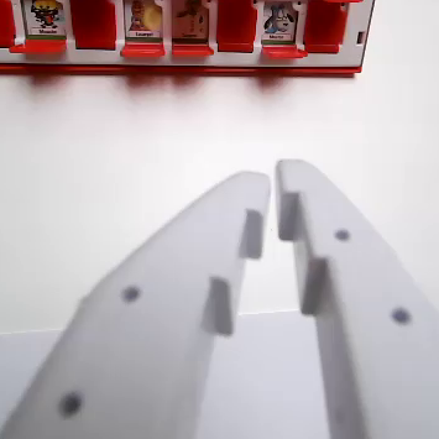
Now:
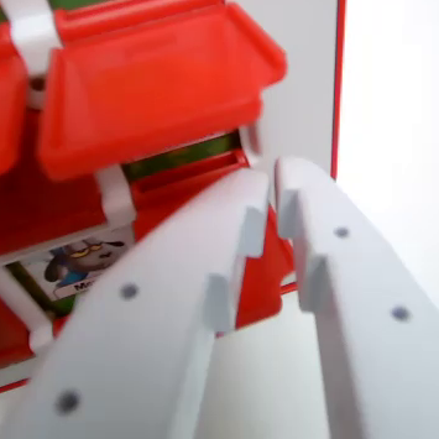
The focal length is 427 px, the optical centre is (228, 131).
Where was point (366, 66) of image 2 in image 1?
[385, 13]
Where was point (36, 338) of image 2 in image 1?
[255, 43]
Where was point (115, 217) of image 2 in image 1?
out of view
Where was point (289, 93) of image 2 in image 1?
out of view
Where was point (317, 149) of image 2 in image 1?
out of view
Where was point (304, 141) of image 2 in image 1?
out of view
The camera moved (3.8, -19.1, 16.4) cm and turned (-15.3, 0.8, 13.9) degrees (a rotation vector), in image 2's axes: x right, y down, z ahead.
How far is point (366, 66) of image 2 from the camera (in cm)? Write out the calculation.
Match in image 1: (385, 13)
Lens distortion: small
Corrected for the turn = (385, 13) rotated by (15.3, -0.8, -13.9) degrees = (347, -161)
Disparity in y = -161 - 66 = -227 px
Pixels from centre = -161 - 131 = -292 px
Depth = (focal length * move down - pixels from centre * move ahead) / disparity = (427 * (-19.1) - (-292) * 16.4) / (-227) = (-8155.7 - (-4788.8)) / (-227) = -3366.9 / (-227) = 14.8 cm
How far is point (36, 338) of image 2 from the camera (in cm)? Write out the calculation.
Match in image 1: (255, 43)
Lens distortion: small
Corrected for the turn = (255, 43) rotated by (15.3, -0.8, -13.9) degrees = (213, -89)
Disparity in y = -89 - 338 = -427 px
Pixels from centre = -89 - 131 = -220 px
Depth = (focal length * move down - pixels from centre * move ahead) / disparity = (427 * (-19.1) - (-220) * 16.4) / (-427) = (-8155.7 - (-3608)) / (-427) = -4547.7 / (-427) = 10.7 cm
